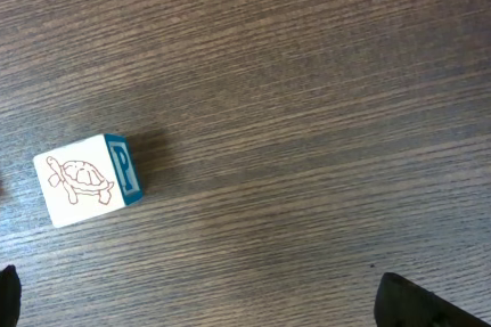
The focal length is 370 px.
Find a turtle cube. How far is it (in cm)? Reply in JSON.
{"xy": [86, 171], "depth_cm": 14.2}
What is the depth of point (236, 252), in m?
0.167
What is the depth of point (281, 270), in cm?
16.5
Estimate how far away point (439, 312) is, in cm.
7.2
